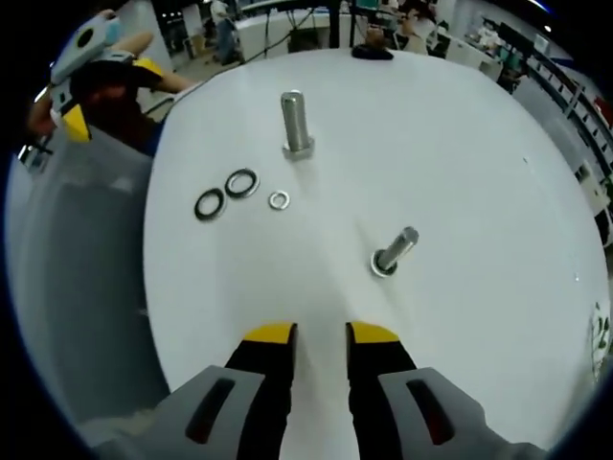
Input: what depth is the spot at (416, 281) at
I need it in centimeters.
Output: 14.0 cm
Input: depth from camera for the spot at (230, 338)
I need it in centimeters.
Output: 12.9 cm
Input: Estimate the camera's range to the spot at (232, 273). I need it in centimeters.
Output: 14.9 cm
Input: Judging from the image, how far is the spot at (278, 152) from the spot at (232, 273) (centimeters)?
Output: 12.8 cm
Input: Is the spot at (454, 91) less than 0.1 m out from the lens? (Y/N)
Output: N
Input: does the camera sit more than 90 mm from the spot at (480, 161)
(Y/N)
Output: Y
